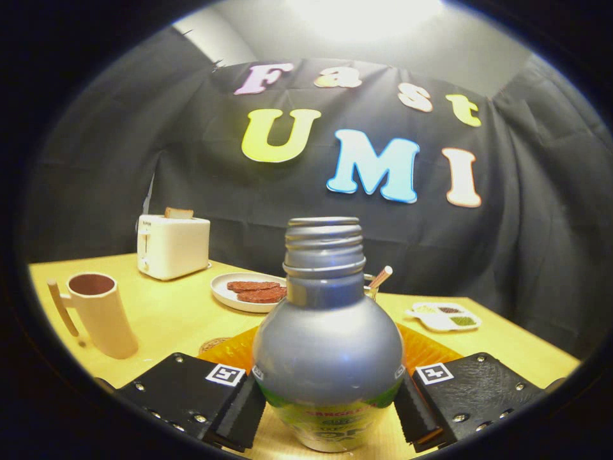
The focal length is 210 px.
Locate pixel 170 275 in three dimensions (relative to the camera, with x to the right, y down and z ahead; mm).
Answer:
(-333, 117, 417)

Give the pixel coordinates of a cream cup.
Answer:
(101,313)

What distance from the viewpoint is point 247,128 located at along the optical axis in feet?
2.56

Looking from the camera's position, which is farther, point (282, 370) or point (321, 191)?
point (321, 191)

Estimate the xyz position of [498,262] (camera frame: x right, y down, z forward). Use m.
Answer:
(0.766, 0.145, 0.569)

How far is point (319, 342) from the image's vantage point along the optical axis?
0.06 m

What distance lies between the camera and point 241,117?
2.629 feet

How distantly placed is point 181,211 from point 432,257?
818 millimetres

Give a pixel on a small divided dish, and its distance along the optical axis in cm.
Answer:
[445, 316], 35.1 cm

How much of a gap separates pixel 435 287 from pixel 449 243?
0.632 feet

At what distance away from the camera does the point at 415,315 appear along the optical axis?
363mm

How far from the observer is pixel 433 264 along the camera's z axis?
2.102 ft

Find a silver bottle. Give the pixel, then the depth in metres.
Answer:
[325,345], 0.062 metres

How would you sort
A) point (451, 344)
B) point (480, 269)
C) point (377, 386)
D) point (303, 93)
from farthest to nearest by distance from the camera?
point (303, 93) → point (480, 269) → point (451, 344) → point (377, 386)

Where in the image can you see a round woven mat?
(212, 344)

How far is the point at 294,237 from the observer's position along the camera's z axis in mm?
79

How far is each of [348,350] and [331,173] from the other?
721 millimetres

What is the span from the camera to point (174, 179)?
83.3cm

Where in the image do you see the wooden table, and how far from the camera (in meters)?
[172, 313], 0.289 meters

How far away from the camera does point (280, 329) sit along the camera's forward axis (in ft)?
0.24

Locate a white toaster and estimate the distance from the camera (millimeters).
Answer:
[173,246], 431 millimeters

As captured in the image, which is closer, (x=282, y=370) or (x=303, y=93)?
(x=282, y=370)

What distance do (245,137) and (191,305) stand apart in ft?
2.45
